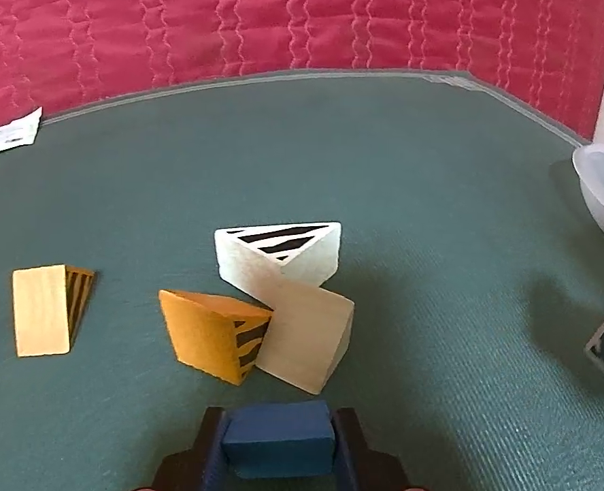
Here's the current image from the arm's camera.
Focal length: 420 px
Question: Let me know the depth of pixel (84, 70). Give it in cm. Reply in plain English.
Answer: In camera coordinates, pixel (84, 70) has a depth of 47.7 centimetres.

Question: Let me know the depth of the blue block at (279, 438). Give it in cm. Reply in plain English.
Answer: The blue block at (279, 438) sits 9.9 centimetres from the camera.

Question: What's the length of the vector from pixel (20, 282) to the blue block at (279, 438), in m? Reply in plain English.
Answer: Taking depth into account, pixel (20, 282) and the blue block at (279, 438) are 0.146 metres apart.

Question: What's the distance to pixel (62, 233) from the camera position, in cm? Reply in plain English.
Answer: Along the camera's viewing axis, pixel (62, 233) is 24.2 centimetres out.

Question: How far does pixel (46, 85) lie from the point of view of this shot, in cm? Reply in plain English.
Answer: The camera sees pixel (46, 85) at a depth of 46.5 centimetres.

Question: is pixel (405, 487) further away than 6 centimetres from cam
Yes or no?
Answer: Yes.

